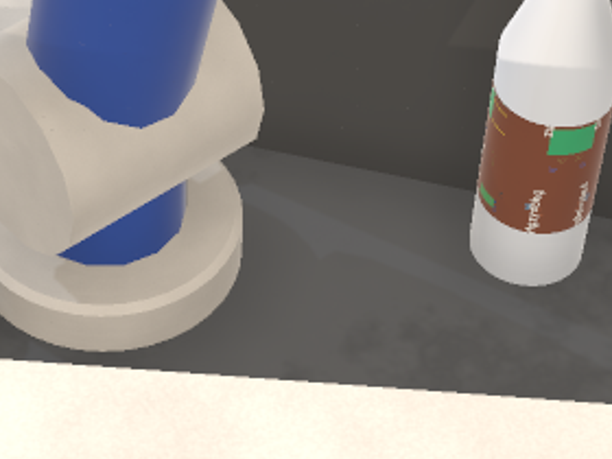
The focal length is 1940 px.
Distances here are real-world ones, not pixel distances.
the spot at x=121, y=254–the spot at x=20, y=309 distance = 58 mm
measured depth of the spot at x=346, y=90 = 1041 mm
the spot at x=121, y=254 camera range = 969 mm
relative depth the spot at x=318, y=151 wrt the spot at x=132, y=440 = 769 mm
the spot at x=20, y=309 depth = 971 mm
